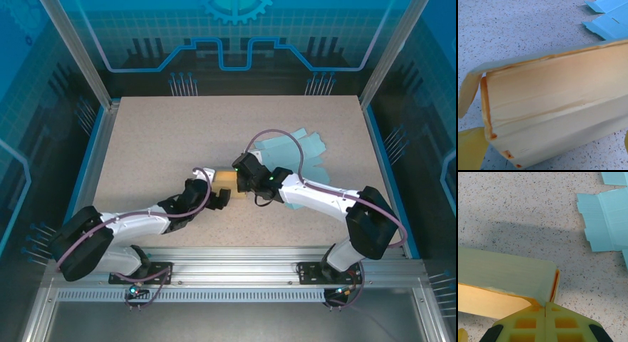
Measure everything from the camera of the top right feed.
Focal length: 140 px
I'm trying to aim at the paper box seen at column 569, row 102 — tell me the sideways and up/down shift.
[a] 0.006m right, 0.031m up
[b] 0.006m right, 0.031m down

[a] 0.006m right, 0.031m up

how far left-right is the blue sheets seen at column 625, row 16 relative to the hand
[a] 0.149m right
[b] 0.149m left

[a] 0.149m right

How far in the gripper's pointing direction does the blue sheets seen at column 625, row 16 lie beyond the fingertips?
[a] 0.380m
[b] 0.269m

[b] 0.269m

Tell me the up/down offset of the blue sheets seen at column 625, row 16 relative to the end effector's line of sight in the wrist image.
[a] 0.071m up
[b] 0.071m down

[a] 0.071m up

